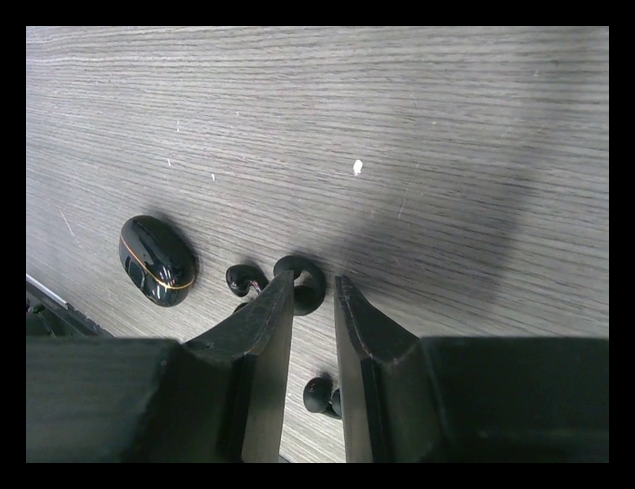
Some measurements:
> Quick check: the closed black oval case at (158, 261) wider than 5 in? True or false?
False
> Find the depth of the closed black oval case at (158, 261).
The closed black oval case at (158, 261) is at a depth of 7.6 in.
